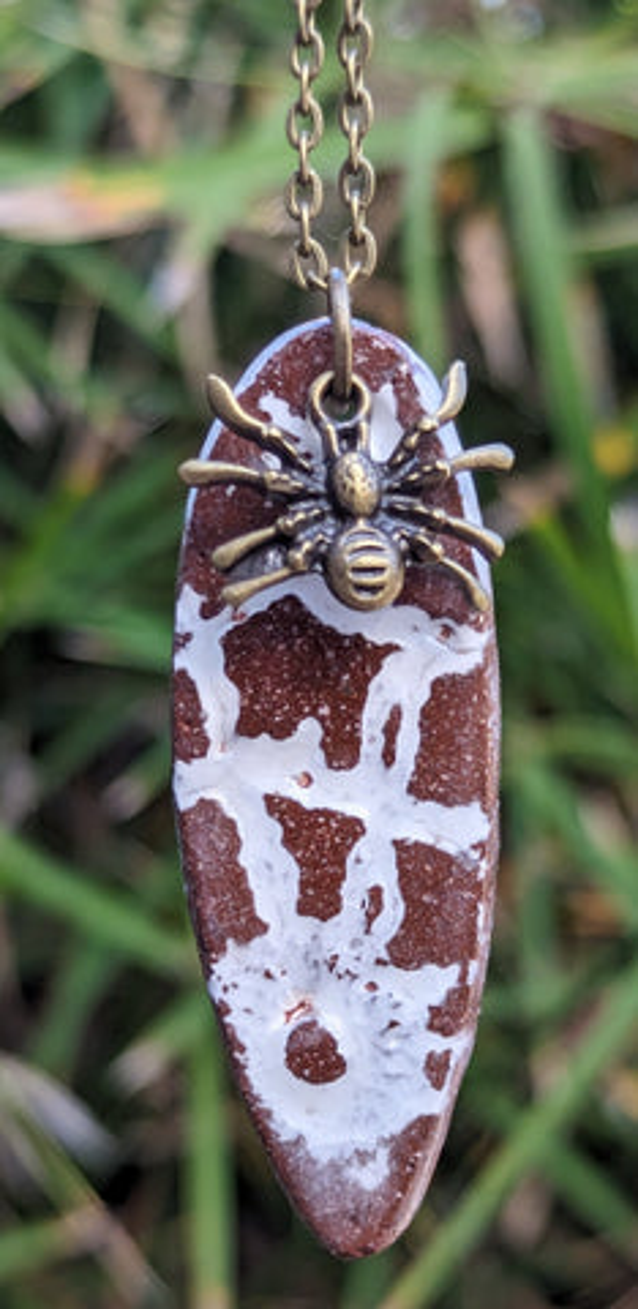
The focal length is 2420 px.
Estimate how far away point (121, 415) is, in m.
0.195
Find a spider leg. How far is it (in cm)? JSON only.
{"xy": [244, 475], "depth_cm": 13.4}
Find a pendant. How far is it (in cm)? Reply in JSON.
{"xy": [339, 762], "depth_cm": 13.8}
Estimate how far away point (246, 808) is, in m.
0.138
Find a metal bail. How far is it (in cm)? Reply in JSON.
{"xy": [339, 331], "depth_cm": 13.4}
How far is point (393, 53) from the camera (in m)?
0.187
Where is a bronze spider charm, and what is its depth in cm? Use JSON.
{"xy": [350, 500], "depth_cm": 13.3}
